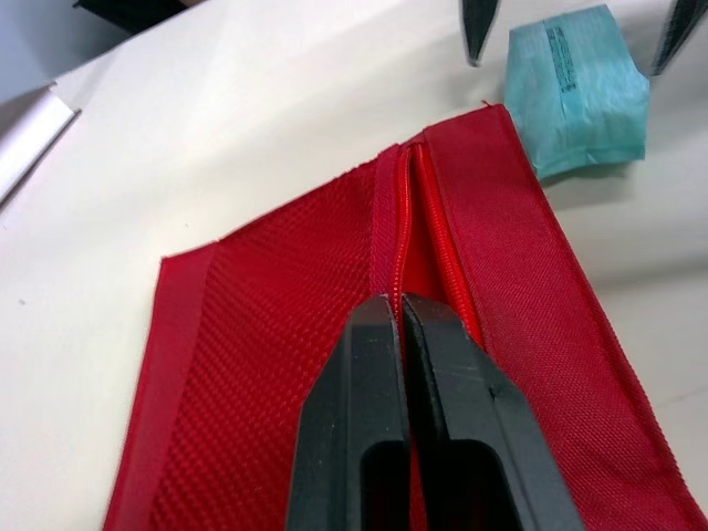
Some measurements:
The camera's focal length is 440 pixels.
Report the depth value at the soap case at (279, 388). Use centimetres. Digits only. Not visible
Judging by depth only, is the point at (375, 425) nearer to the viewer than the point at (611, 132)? Yes
